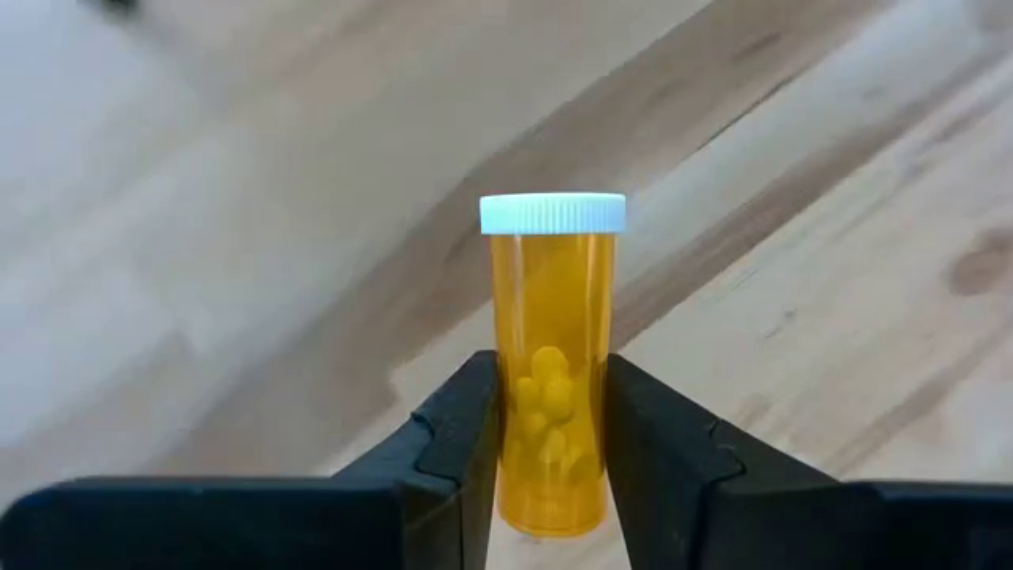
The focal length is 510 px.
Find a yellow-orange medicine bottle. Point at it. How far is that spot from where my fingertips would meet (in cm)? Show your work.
Where the fingertips would meet: pixel (557, 379), depth ≈ 11.0 cm
Yellow-orange medicine bottle: pixel (550, 230), depth ≈ 8.5 cm
Forward = object depth − fingertip depth = 8.5 − 11.0 = -2.5 cm
Right of the fingertips ≈ -0.3 cm
Down from the fingertips ≈ -2.9 cm
Total distance = √(forward² + right² + down²) = √((-2.5)² + (-0.3)² + (-2.9)²) = 3.8 cm
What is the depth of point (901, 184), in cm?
20.7
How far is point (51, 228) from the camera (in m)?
0.176
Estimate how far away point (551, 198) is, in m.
0.085
